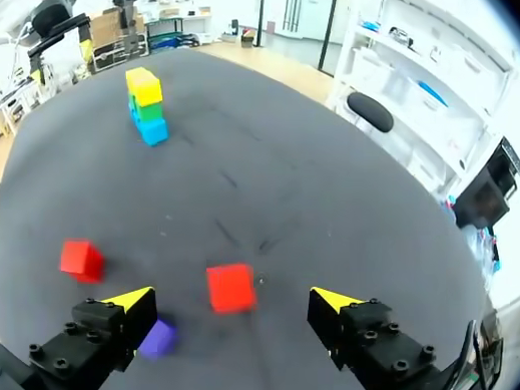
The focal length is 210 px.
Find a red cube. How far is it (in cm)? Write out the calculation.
Pixel: (231, 293)
Edges: (209, 291), (252, 286)
Size in the image = sqrt((252 - 209)^2 + (291 - 286)^2) = 43 px
True size ≈ 3.1 cm
Distance from the camera = focal length * true size / size in the image = 210 * 3.1 / 43 = 15.1 cm
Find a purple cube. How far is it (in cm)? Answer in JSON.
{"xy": [158, 341], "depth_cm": 12.0}
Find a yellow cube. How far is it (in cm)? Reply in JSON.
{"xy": [143, 85], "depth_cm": 20.4}
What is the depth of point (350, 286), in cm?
18.0
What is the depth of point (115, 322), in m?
0.061
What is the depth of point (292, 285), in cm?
18.0
